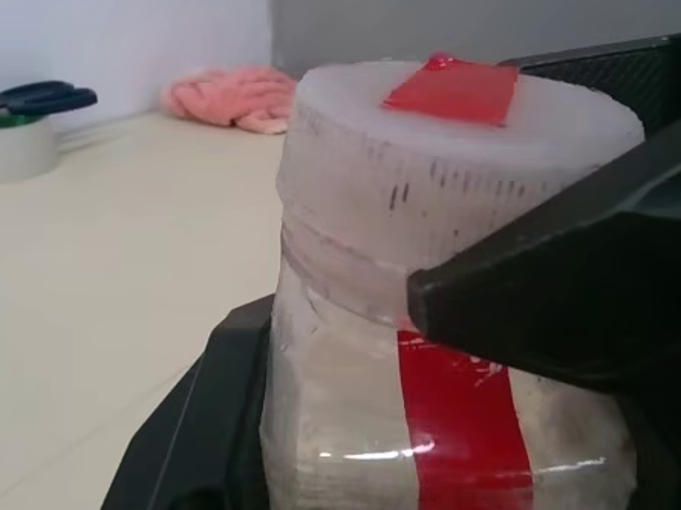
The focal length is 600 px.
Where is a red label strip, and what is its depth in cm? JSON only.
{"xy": [464, 429], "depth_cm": 6.0}
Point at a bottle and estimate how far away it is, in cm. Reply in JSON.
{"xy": [447, 484], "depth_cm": 5.7}
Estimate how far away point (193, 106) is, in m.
0.69
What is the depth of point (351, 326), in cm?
6.6
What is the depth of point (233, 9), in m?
0.77
